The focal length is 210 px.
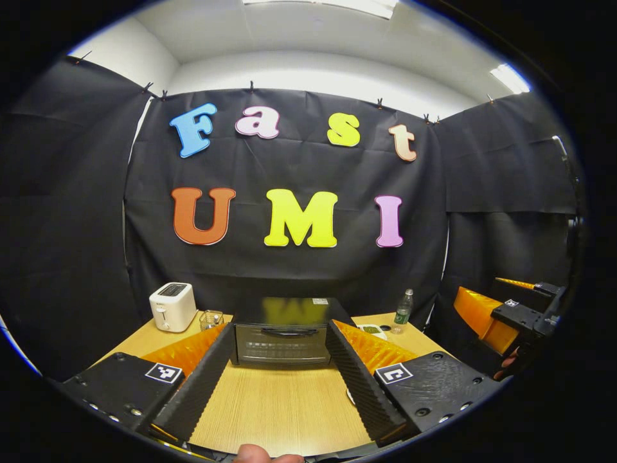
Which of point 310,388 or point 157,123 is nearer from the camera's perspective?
point 310,388

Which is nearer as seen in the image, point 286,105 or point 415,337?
point 415,337

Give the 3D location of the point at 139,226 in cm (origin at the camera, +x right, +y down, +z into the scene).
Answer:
(-73.1, -3.1, 67.5)

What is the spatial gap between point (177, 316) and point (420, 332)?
868 millimetres

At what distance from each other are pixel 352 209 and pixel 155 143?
1.03 m

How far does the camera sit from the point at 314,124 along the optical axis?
3.002 feet

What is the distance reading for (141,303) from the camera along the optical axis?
68.9 centimetres

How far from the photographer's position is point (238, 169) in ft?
2.79

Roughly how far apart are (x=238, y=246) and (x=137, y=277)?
543mm

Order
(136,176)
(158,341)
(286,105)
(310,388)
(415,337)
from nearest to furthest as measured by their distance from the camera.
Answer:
(310,388), (158,341), (415,337), (136,176), (286,105)

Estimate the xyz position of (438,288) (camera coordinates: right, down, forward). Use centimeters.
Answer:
(74.0, 34.8, 94.3)

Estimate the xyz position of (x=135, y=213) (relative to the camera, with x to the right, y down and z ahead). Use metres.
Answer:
(-0.754, -0.101, 0.667)

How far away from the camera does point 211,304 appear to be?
79.0 cm

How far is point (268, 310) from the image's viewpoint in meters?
0.48

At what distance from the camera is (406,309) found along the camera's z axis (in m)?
0.62

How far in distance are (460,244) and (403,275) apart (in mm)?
361

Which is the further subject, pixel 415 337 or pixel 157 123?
pixel 157 123

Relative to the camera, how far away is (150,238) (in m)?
0.70

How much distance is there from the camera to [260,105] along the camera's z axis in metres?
0.86

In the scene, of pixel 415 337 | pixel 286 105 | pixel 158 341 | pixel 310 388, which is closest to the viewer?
pixel 310 388

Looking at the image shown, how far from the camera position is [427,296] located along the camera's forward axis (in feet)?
3.07

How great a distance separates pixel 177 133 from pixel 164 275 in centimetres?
79.4

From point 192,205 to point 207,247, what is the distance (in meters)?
0.22
